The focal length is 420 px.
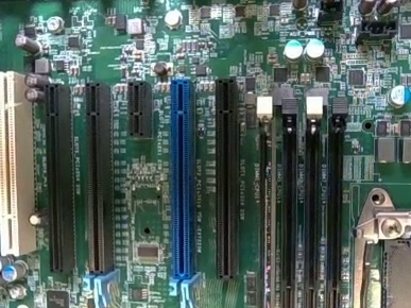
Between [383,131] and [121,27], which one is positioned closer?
[383,131]

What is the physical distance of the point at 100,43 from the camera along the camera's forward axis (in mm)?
208

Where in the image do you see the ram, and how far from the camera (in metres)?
(268, 221), 0.189 metres

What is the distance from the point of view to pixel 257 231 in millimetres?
192

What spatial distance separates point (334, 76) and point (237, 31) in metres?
0.049

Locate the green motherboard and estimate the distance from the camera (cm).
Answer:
[154, 242], 20.2 cm

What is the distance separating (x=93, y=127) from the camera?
19.8cm

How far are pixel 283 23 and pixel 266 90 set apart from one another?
0.101 feet

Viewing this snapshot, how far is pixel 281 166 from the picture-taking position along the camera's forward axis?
188 mm

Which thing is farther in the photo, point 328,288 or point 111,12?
point 111,12

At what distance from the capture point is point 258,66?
193mm

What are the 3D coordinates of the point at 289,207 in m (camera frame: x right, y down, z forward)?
(0.038, 0.024, 0.186)

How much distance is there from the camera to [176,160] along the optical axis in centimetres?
19.1

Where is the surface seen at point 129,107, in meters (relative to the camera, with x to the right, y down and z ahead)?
(-0.035, -0.021, 0.197)

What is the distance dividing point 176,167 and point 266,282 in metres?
0.067

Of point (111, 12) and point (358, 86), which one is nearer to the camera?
point (358, 86)

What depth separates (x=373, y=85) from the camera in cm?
18.3

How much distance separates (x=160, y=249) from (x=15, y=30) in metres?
0.129

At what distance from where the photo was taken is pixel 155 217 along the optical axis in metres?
0.202
